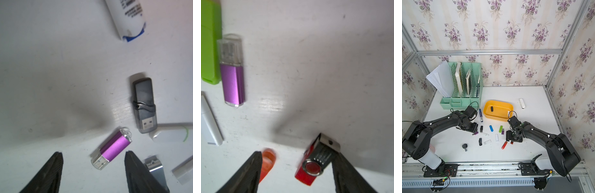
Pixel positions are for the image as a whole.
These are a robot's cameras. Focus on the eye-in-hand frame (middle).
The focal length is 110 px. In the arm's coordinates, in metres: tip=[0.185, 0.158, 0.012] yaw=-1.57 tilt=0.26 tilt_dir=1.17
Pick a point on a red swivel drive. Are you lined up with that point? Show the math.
Red swivel drive: pixel (313, 164)
Where the gripper would land: (296, 150)
Gap right in the picture ~ 0.017 m
Gap up in the picture ~ 0.003 m
Picture right, in the arm's axes = (cos(yaw), sin(yaw)) = (cos(-1.57), sin(-1.57)) = (0.001, -1.000)
Picture up, in the arm's axes = (-sin(yaw), cos(yaw)) = (1.000, 0.001)
Move = gap right * picture right + gap up * picture up = 0.017 * (0.001, -1.000) + 0.003 * (1.000, 0.001) = (0.003, -0.017) m
New position = tip + move = (0.185, 0.158) + (0.003, -0.017) = (0.188, 0.141) m
Length of the move = sqrt(0.003**2 + (-0.017)**2) = 0.017 m
Lined up (within 0.02 m)? 0.017 < 0.02, so yes
